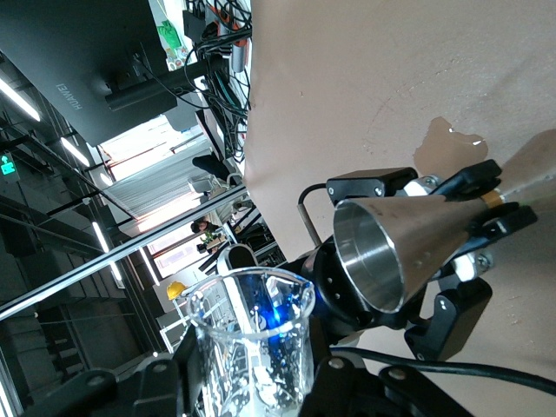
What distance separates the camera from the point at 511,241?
1.061 feet

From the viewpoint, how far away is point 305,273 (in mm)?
261

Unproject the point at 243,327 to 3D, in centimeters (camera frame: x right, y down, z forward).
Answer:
(-1.8, 5.7, 16.2)

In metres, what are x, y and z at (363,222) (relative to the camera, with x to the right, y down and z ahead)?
(0.035, 0.006, 0.142)

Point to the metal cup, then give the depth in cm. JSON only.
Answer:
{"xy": [400, 248], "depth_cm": 11.5}

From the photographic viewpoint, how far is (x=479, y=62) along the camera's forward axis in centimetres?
26.8

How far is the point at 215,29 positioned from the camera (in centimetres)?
74.8

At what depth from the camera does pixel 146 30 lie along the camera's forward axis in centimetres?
80.2

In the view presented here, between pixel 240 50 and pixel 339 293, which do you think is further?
pixel 240 50

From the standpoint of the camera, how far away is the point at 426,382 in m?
0.103

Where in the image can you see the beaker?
(253, 340)

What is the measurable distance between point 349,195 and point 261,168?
2.826 feet

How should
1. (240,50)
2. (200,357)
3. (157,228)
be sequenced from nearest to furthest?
(200,357) → (240,50) → (157,228)

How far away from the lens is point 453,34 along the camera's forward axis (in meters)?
0.277

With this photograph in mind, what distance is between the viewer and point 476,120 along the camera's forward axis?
11.64 inches

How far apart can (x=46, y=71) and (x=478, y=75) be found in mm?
872

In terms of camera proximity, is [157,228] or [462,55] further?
[157,228]

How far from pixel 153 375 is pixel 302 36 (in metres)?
0.491

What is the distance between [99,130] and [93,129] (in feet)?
0.067
